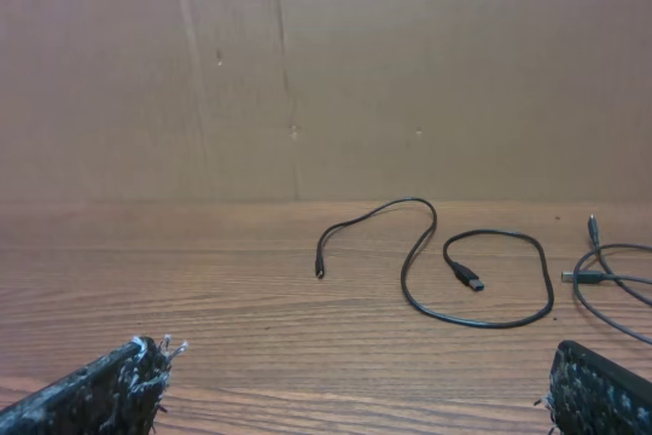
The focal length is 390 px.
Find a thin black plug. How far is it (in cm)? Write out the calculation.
Pixel: (469, 278)
Edges: (452, 265), (482, 288)
Size in the image = sqrt((482 - 452)^2 + (288 - 265)^2) = 38 px
Actual size: about 4.3 cm
Depth = focal length * actual size / size in the image = 390 * 4.3 / 38 = 44.1 cm
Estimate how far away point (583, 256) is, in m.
0.448
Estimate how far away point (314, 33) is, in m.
0.545
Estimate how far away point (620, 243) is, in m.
0.478
